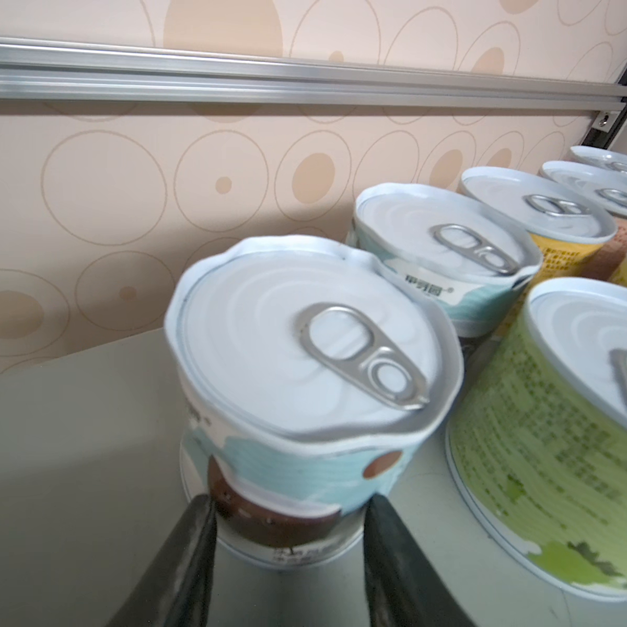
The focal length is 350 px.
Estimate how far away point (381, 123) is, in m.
0.415
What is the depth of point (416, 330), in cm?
9.8
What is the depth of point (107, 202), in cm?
33.1
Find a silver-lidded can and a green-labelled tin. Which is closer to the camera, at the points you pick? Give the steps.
Silver-lidded can: pixel (458, 249), depth ~ 13.3 cm
Green-labelled tin: pixel (622, 429), depth ~ 8.2 cm
Depths: 8.2 < 13.3
Closer to the camera: green-labelled tin
